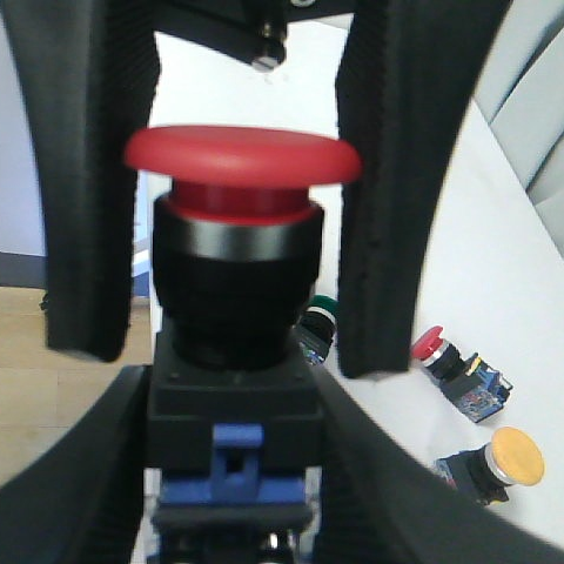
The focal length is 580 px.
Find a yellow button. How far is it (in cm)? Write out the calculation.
Position in the image: (517, 455)
Edges: (494, 433), (540, 478)
Span in pixels = sqrt((540 - 494)^2 + (478 - 433)^2) = 64 px
Physical span: about 4.1 cm
Depth = focal length * physical span / span in pixels = 580 * 4.1 / 64 = 37.2 cm
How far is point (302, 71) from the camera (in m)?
0.69
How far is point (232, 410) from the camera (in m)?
0.09
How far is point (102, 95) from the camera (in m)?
0.08
